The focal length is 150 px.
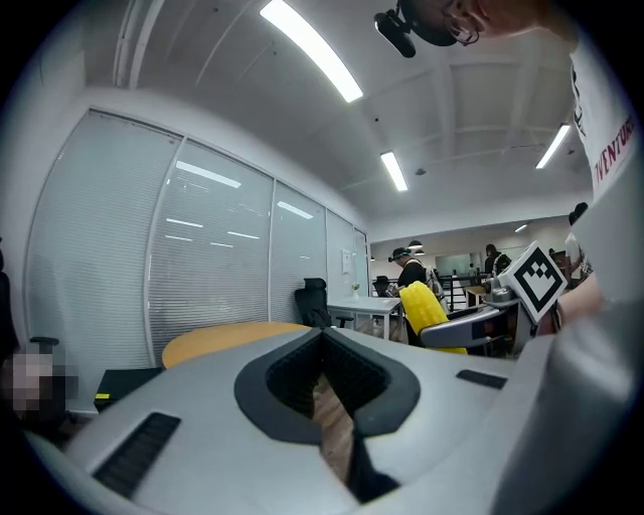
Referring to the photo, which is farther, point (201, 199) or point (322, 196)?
point (322, 196)

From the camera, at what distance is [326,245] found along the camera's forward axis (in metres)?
2.425

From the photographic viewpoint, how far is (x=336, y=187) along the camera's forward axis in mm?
2958

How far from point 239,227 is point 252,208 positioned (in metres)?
0.256

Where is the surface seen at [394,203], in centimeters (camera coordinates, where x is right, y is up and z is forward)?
(198.2, 139.4, 372.6)

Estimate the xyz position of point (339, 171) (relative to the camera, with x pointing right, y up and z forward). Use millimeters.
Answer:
(416, 1890, 3140)

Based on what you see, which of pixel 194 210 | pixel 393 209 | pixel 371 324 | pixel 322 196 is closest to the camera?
pixel 194 210

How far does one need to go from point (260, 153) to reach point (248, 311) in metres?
1.791

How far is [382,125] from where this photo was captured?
6.692 feet

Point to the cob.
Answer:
[423, 307]

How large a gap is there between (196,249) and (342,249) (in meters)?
2.298

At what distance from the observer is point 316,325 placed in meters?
1.549

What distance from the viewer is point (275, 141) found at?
1.759 metres

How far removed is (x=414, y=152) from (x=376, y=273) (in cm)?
370.6

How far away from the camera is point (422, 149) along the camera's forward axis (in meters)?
2.395

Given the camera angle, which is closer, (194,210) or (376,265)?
(194,210)

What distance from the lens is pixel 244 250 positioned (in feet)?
4.447

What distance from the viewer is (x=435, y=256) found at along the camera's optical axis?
6.489 meters
